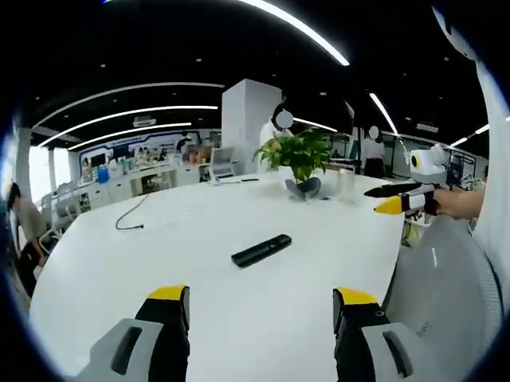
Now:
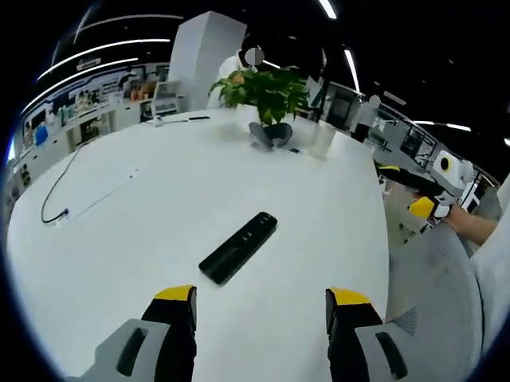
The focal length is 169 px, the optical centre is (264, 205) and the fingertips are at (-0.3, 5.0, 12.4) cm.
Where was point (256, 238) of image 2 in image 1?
[273, 247]
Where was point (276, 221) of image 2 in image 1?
[291, 239]
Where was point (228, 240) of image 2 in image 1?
[253, 247]
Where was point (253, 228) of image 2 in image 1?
[273, 241]
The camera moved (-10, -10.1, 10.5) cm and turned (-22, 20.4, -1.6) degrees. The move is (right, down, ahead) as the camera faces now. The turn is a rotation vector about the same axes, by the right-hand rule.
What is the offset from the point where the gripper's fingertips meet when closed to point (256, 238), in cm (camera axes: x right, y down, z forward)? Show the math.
Match in image 1: (273, 247)
Lens distortion: small
Corrected for the turn = (273, 247) rotated by (22, -20.4, 1.6) degrees = (211, 180)
Parallax in y = 180 - 238 = -58 px
Pixels from centre = 180 - 205 = -25 px
Depth = (focal length × move down - pixels from centre × move ahead) / parallax = (169 × (-10.1) - (-25) × 10.5) / (-58) = (-1706.9 - (-262.5)) / (-58) = -1444.4 / (-58) = 24.9 cm
Right of the camera = (x - centre x) × depth / focal length = (256 - 264) × 24.9 / 169 = -1.2 cm
Down from the camera = (y - centre y) × depth / focal length = (238 - 205) × 24.9 / 169 = 4.9 cm
From the fingertips = (right, down, depth) - fingertips = (-1.2, 4.9, 24.9) - (-0.3, 5.0, 12.4) = (-0.9, -0.1, 12.5) cm
Between the fingers? no
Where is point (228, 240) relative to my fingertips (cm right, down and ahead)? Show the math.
Match in image 1: (253, 247)
Lens distortion: small
Corrected for the turn = (253, 247) rotated by (22, -20.4, 1.6) degrees = (188, 180)
Parallax in y = 180 - 240 = -60 px
Pixels from centre = 180 - 205 = -25 px
Depth = (focal length × move down - pixels from centre × move ahead) / parallax = (169 × (-10.1) - (-25) × 10.5) / (-60) = (-1706.9 - (-262.5)) / (-60) = -1444.4 / (-60) = 24.1 cm
Right of the camera ≈ -5.4 cm
Down from the camera ≈ 5.2 cm
From the fingertips = (right, down, depth) - fingertips = (-5.4, 5.2, 24.1) - (-0.3, 5.0, 12.4) = (-5.1, 0.2, 11.7) cm
Between the fingers? no
